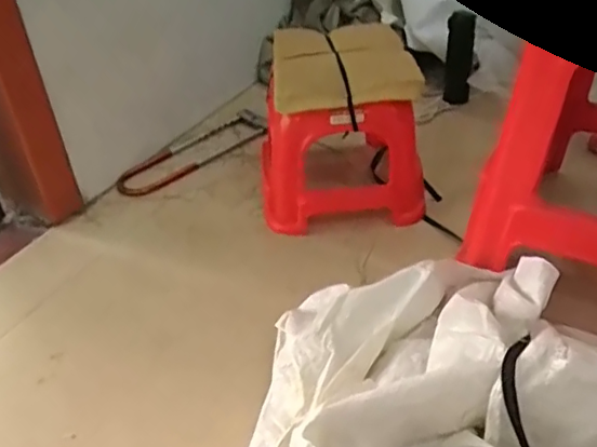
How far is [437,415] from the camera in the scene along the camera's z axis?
66.5 cm

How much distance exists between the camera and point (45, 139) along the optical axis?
1.142 m

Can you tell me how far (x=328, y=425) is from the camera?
0.665 meters

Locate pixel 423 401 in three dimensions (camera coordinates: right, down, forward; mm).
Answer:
(131, 186, 651)

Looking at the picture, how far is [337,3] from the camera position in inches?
61.83

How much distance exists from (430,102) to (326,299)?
742 millimetres

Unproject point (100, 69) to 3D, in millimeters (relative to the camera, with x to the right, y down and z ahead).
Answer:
(-411, -319, 1282)

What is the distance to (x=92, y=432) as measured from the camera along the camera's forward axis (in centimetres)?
87.3

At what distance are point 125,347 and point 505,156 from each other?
65.1cm

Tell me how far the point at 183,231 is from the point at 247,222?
0.120m

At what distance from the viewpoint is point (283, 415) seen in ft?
2.723

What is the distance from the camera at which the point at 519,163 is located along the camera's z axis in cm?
90.0

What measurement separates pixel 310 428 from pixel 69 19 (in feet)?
2.942

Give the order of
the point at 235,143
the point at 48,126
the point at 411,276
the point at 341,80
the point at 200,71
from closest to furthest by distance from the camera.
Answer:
the point at 411,276 → the point at 341,80 → the point at 48,126 → the point at 235,143 → the point at 200,71

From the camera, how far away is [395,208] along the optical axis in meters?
1.113

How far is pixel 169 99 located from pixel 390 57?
25.49 inches

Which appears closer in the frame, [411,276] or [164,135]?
[411,276]

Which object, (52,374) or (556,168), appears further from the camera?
(556,168)

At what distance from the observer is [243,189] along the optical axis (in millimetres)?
1271

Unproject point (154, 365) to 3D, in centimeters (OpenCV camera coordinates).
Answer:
(-22.8, 22.4, 97.9)

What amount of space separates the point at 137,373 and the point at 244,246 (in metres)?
0.289

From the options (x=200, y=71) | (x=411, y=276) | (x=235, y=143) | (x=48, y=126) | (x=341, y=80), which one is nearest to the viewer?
(x=411, y=276)
